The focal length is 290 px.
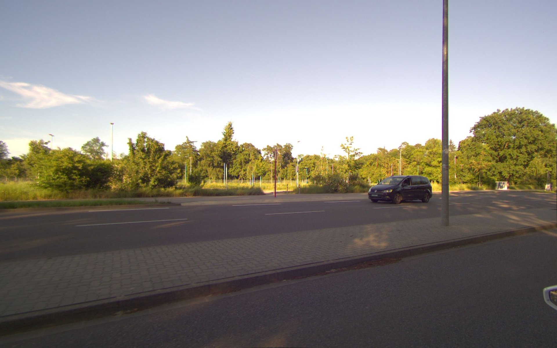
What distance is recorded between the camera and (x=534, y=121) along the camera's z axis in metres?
71.2

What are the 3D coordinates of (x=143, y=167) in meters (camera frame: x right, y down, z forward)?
(-9.89, -0.61, 20.60)

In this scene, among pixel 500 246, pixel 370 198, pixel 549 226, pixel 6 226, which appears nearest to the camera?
pixel 500 246

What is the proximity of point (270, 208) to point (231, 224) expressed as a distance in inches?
139

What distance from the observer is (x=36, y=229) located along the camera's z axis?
6794 millimetres

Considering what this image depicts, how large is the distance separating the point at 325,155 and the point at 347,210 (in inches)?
1744

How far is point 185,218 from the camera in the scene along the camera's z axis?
28.9 feet

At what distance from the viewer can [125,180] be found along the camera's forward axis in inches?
789

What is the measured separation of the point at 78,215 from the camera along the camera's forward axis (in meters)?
9.13

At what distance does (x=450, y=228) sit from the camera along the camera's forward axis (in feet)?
23.9

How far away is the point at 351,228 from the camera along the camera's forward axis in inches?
282

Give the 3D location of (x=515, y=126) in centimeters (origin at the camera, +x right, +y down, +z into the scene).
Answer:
(5748, -1166, 6977)

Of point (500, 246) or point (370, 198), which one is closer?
point (500, 246)

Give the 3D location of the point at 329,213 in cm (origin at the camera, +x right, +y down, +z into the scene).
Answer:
(178, 131, 1042)

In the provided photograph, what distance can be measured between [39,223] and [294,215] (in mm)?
7205

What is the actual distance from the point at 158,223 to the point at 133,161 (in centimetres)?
1595

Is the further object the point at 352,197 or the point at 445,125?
the point at 352,197

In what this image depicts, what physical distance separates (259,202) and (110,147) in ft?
104

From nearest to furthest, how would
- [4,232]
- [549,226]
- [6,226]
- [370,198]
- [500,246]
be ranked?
[500,246] < [4,232] < [6,226] < [549,226] < [370,198]

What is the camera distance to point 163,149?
22.1 meters

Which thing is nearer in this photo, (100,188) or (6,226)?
(6,226)

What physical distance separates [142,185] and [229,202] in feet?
30.0

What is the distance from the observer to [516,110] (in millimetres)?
72159
